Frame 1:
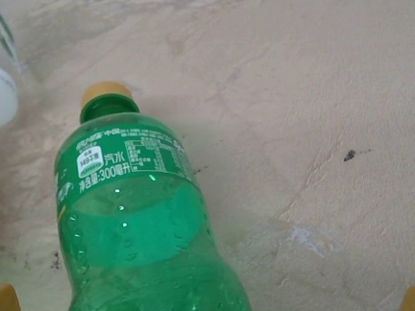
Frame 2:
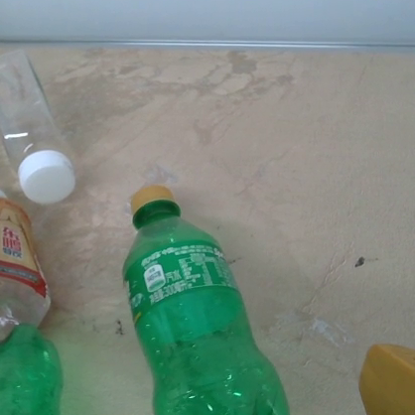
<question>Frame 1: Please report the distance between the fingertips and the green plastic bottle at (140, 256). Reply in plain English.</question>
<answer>The straight-line distance between the gripper tips and the green plastic bottle at (140, 256) is 3.7 centimetres.</answer>
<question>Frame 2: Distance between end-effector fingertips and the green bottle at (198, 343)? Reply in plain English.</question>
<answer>The green bottle at (198, 343) lies roughly 9.5 centimetres from the fingertips.</answer>
